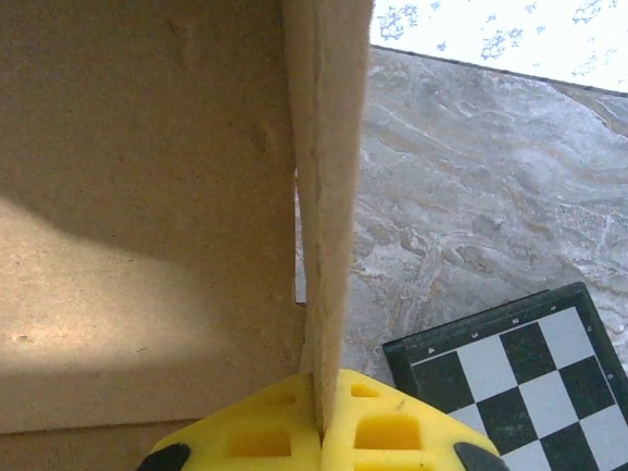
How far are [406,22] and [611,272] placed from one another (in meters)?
0.325

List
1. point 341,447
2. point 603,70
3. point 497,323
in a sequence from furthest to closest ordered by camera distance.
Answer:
point 603,70 > point 497,323 > point 341,447

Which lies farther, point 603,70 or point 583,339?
point 603,70

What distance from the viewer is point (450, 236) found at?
39.6 cm

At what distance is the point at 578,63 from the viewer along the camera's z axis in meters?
0.468

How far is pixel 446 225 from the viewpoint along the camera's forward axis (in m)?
0.399

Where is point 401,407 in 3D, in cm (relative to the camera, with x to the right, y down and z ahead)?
(1.5, 3.0, 7.4)

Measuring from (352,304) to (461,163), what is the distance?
18.7cm

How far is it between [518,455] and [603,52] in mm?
419

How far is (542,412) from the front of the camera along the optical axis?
0.319 meters

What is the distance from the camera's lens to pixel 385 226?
1.262 feet

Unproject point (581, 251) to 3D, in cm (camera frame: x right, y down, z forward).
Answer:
(27.1, 1.7, 42.4)

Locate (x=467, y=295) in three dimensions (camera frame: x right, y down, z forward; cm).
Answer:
(13.9, 5.4, 38.2)

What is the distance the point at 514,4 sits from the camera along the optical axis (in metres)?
0.398

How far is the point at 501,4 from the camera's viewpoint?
0.398 meters

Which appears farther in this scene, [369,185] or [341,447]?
[369,185]

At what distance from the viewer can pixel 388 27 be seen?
1.404 feet

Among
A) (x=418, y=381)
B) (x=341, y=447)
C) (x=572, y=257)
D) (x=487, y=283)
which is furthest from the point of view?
(x=572, y=257)

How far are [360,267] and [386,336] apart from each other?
0.062m

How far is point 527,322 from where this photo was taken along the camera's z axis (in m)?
0.340

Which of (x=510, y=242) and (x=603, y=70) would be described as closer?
(x=510, y=242)

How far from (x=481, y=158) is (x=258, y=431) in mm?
420

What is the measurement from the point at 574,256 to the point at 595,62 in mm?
224
